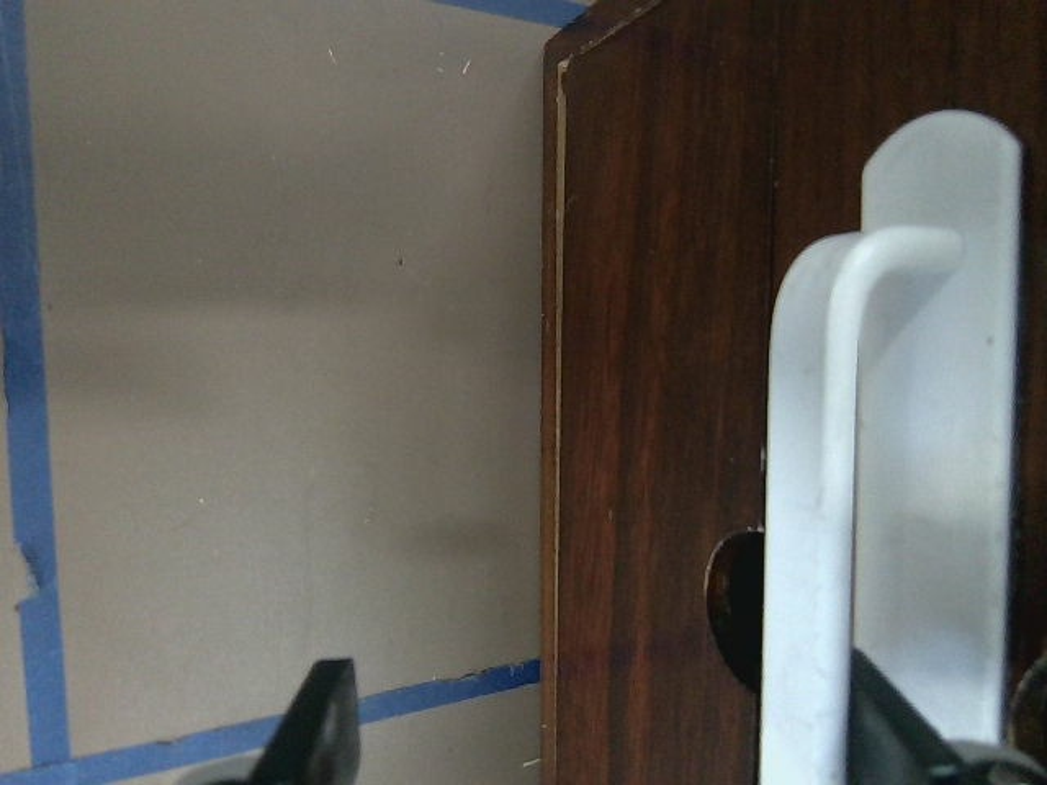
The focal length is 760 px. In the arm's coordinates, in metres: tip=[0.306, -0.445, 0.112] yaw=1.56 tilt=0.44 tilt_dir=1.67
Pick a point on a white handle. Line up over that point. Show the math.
White handle: pixel (817, 571)
Spot straight below the gripper: (418, 547)
Offset right in the image: about 0.015 m
Offset up in the image: about 0.032 m, after correcting for the viewing angle (in raw pixels, the point is below the landing spot)
Image right, in the arm's axes = (cos(yaw), sin(yaw)) = (cos(1.56), sin(1.56)) = (0.011, 1.000)
Image up, in the arm's axes = (-sin(yaw), cos(yaw)) = (-1.000, 0.011)
Move = offset right * image right + offset up * image up = 0.015 * (0.011, 1.000) + 0.032 * (-1.000, 0.011) = (-0.032, 0.015) m
Target = tip + move = (0.306, -0.445) + (-0.032, 0.015) = (0.274, -0.430) m
Distance to move = sqrt((-0.032)^2 + 0.015^2) = 0.035 m
Lined up before moving (within 0.02 m)? 0.035 >= 0.02, so no
